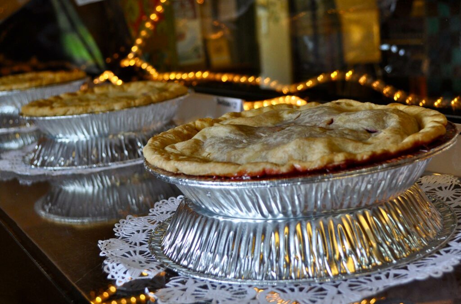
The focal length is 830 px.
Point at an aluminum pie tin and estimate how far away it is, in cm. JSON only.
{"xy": [308, 187], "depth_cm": 60.6}
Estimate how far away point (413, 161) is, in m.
0.611
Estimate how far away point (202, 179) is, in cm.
62.7
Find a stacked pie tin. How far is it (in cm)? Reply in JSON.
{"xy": [304, 222], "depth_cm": 63.7}
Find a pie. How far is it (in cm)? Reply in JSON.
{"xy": [292, 138], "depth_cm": 67.5}
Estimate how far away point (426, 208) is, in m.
0.680
